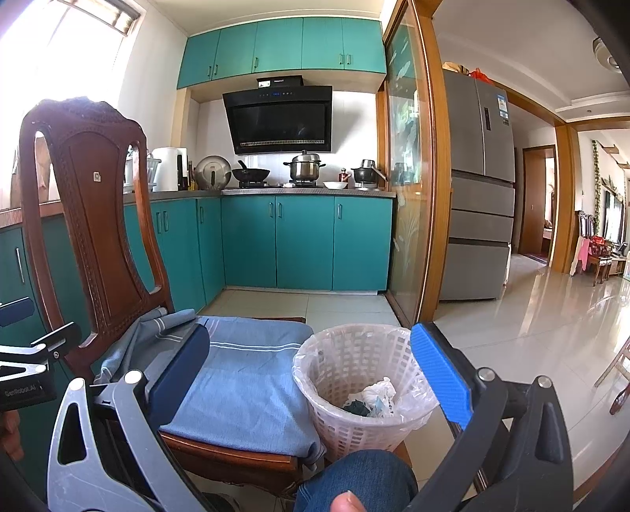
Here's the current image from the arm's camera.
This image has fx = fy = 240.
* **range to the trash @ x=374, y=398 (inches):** 17.4
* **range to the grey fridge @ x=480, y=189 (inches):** 56.7
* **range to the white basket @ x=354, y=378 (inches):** 20.0
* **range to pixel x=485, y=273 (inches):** 62.6
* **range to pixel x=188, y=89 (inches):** 63.6
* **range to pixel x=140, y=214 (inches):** 21.4
